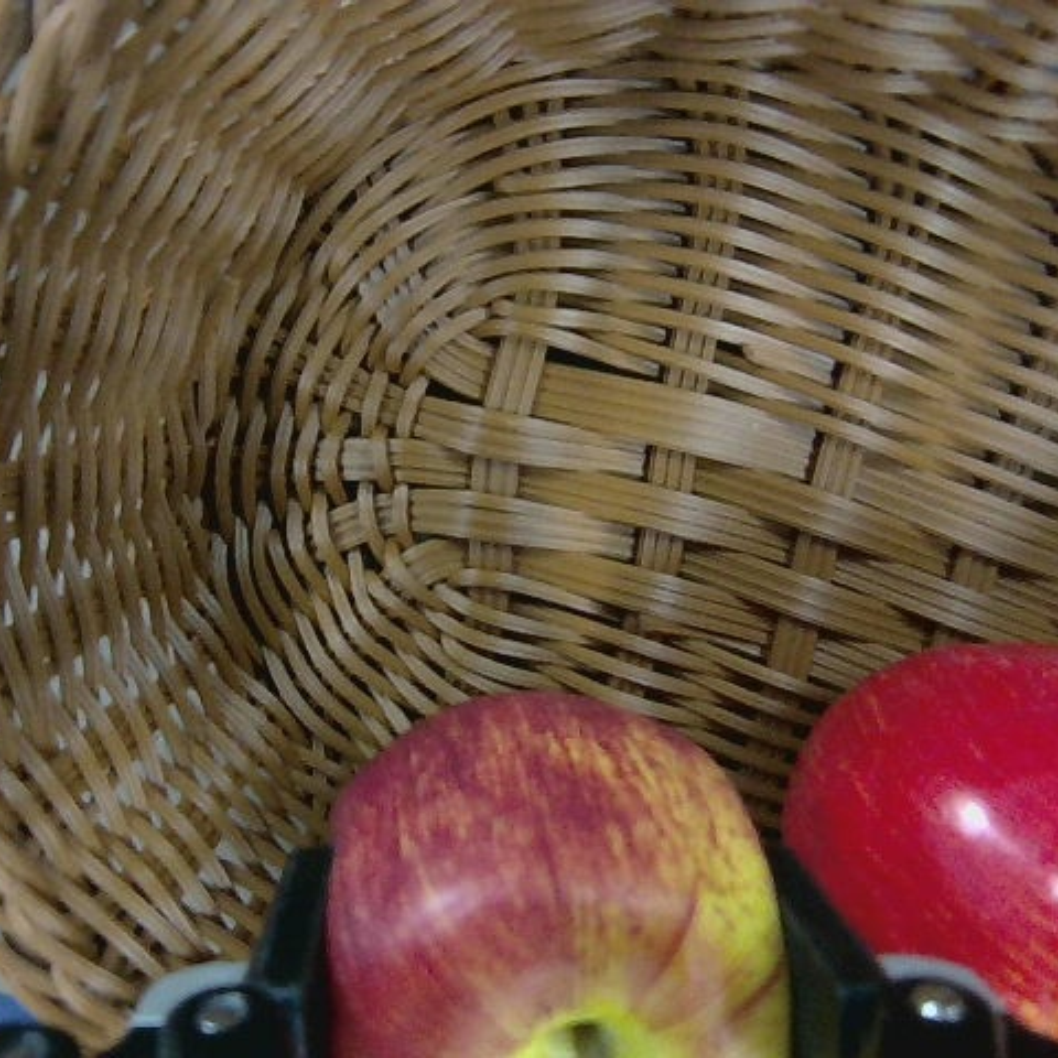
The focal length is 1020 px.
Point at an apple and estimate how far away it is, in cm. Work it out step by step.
Location: (552, 891)
Endpoints: (331, 875), (768, 875)
Apparent span = 768 - 331 = 437 px
Physical span ~ 5.9 cm
Distance from the camera = focal length * physical span / apparent span = 1020 * 5.9 / 437 = 13.8 cm
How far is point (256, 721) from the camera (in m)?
0.200
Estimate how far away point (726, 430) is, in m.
0.191
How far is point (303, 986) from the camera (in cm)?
11.9
